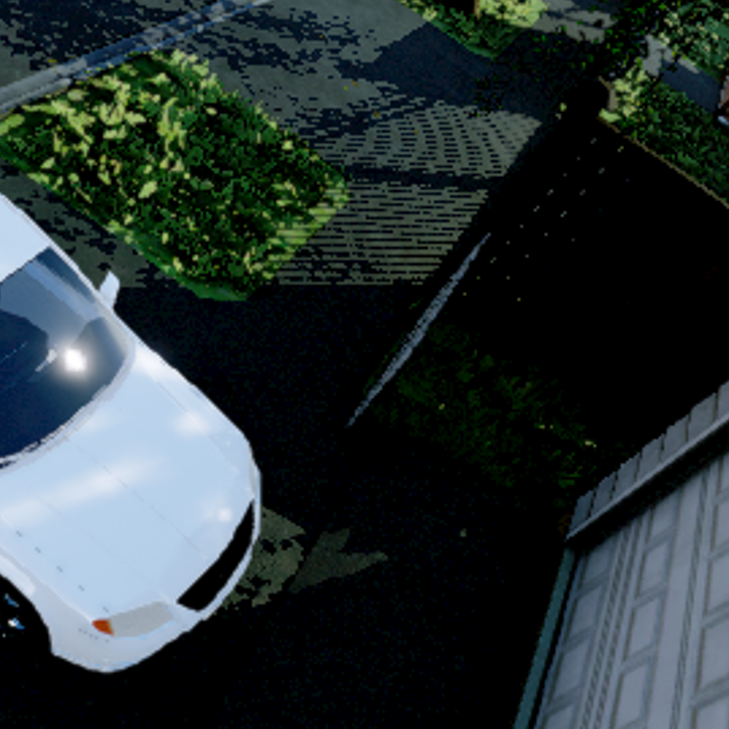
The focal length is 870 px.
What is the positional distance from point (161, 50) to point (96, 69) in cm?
127

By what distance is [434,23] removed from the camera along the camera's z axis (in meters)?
13.8

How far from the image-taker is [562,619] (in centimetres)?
612

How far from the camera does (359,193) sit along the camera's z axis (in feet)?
31.0

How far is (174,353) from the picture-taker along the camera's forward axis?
6672 millimetres

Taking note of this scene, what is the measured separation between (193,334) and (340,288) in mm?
1810

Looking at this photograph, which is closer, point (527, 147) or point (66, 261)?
point (66, 261)

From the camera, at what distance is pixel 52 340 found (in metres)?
5.73

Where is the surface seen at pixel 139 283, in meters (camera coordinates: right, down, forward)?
(-1.87, -0.67, 6.99)

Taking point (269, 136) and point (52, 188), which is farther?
point (269, 136)

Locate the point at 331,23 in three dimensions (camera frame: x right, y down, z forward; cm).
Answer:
(-50, -478, 1208)

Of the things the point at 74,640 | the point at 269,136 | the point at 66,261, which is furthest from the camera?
the point at 269,136

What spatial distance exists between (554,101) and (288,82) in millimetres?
5410

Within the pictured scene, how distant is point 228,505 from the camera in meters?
4.97

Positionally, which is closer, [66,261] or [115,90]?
[66,261]

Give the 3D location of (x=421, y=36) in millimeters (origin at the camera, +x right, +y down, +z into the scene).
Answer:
(806, -4973, 13186)

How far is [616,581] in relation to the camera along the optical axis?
5.79 meters

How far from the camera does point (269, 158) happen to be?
29.9 feet

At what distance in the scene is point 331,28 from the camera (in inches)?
471

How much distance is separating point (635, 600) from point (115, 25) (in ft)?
26.1

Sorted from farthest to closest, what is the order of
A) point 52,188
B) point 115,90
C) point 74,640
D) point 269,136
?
point 269,136, point 115,90, point 52,188, point 74,640

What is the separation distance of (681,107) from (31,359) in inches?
581

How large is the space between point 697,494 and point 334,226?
459 centimetres
